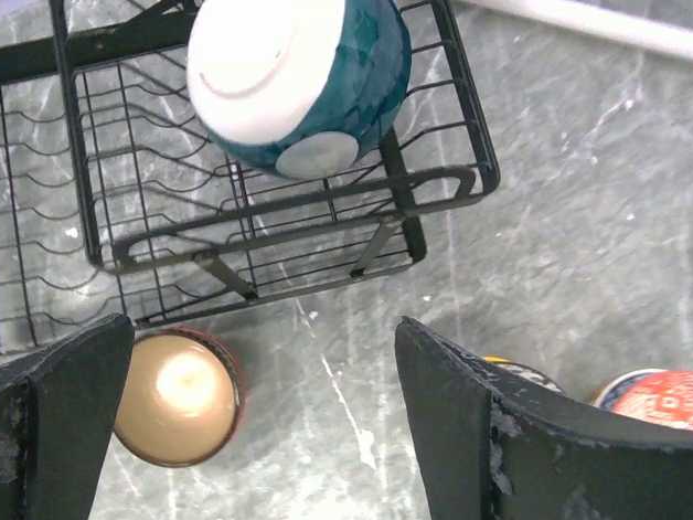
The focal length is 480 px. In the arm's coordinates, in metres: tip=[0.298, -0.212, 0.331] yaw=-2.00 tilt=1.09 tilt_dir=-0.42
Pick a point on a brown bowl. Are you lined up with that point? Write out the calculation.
Brown bowl: at (180, 413)
Where the gripper would land, going straight down: (279, 353)
Offset right in the picture ≈ -0.087 m
Offset up in the picture ≈ -0.054 m
Picture right, in the arm's axes = (cos(yaw), sin(yaw)) = (cos(-2.00), sin(-2.00)) = (-0.416, -0.909)
Picture up, in the arm's axes = (-sin(yaw), cos(yaw)) = (0.909, -0.416)
Move = offset right * picture right + offset up * picture up = -0.087 * (-0.416, -0.909) + (-0.054) * (0.909, -0.416) = (-0.013, 0.102) m
Target = tip + move = (0.298, -0.212) + (-0.013, 0.102) = (0.285, -0.110) m
Distance to move = sqrt((-0.013)^2 + 0.102^2) = 0.103 m
Lined up (within 0.02 m)? 0.103 >= 0.02, so no
